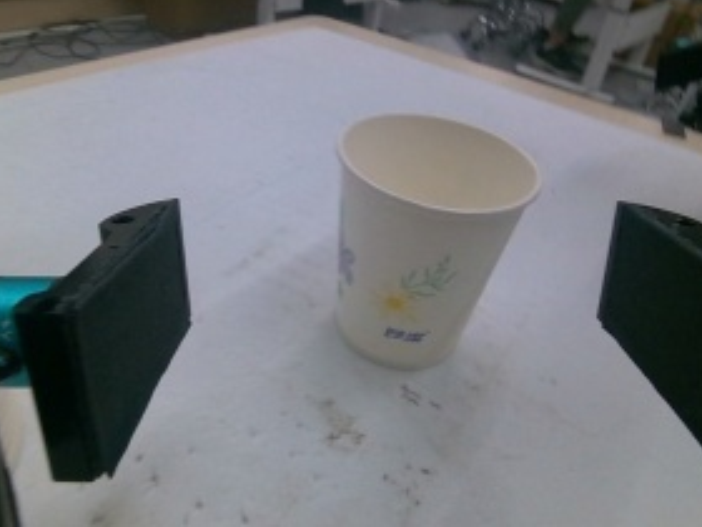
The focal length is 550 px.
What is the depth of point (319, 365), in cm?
21.1
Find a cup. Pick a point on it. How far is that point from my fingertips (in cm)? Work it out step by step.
Where the fingertips would meet: pixel (392, 261), depth ~ 11.4 cm
Cup: pixel (427, 257), depth ~ 17.7 cm
Ahead = object depth - fingertip depth = 17.7 - 11.4 = 6.3 cm
Right of the fingertips ~ 1.7 cm
Down from the fingertips ~ 0.3 cm
Total distance = sqrt(ahead**2 + right**2 + down**2) = sqrt(6.3**2 + 1.7**2 + 0.3**2) = 6.5 cm
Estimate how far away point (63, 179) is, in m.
0.294
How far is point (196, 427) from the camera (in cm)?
18.2
